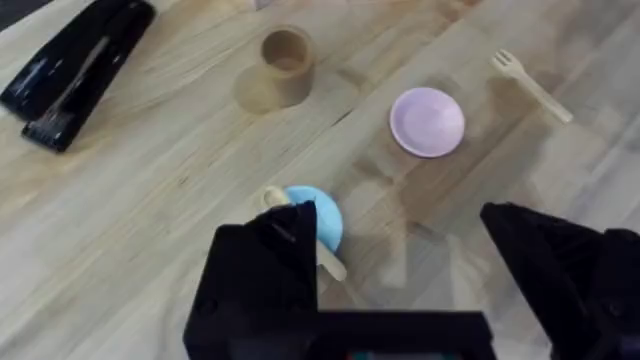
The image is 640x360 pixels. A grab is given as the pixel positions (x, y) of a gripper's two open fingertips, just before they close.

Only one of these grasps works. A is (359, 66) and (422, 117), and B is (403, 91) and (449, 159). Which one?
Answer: B

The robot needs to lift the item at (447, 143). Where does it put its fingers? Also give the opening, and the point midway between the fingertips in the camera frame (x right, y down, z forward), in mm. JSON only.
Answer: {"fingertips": [[391, 99], [458, 151]], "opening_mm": 90, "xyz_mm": [115, -63, 392]}

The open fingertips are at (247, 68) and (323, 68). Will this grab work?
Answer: Yes

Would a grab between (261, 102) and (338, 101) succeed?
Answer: No

